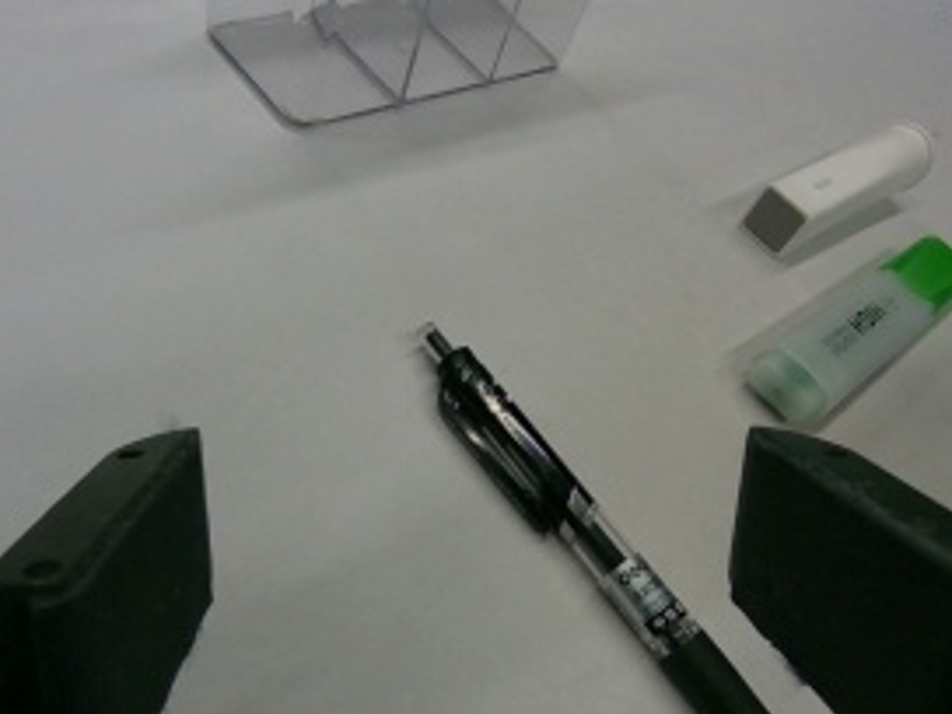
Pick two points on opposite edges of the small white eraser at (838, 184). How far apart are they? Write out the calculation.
True size ≈ 2.1 cm
Edges: (824, 158), (853, 211)
Size in pixels = sqrt((853 - 824)^2 + (211 - 158)^2) = 60 px
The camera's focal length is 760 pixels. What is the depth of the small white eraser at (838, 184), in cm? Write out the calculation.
Distance = focal length * true size / size in pixels = 760 * 2.1 / 60 = 26.6 cm
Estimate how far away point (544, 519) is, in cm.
17.7
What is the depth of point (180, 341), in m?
0.183
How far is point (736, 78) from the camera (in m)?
0.333
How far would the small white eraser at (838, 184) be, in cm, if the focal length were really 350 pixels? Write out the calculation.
Distance = focal length * true size / size in pixels = 350 * 2.1 / 60 = 12.2 cm
